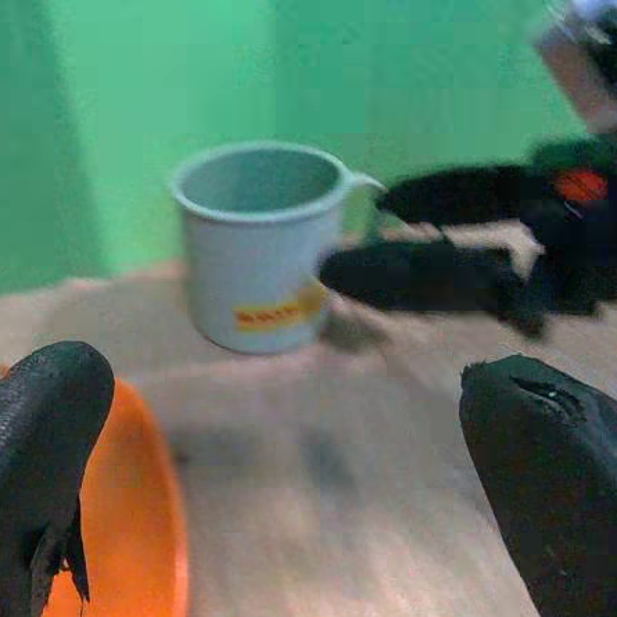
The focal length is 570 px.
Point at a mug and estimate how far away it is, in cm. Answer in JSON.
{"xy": [259, 243], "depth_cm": 24.0}
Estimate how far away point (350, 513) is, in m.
0.218
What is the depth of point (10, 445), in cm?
6.6
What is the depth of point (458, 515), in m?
0.215
